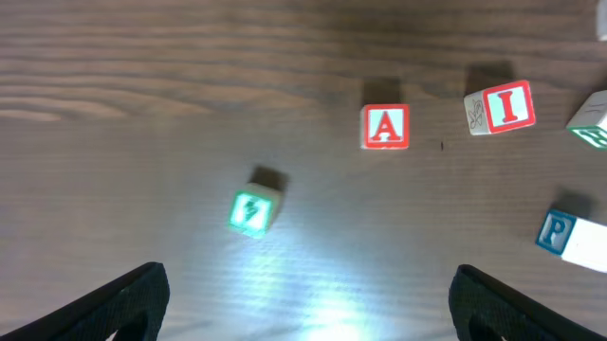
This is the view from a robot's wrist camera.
What depth does the camera see the point at (x=58, y=297) at?

Around 11.0 inches.

how far away is the point at (x=391, y=290) from the camera in this shot

Roughly 9.8 inches.

Guess how far the point at (x=224, y=86) is from the lens.

Approximately 9.7 inches.

How far back from the lens is the point at (x=117, y=229)?

About 10.5 inches from the camera.

Which is at less depth: the point at (x=469, y=278) or the point at (x=342, y=240)?

The point at (x=469, y=278) is closer to the camera.

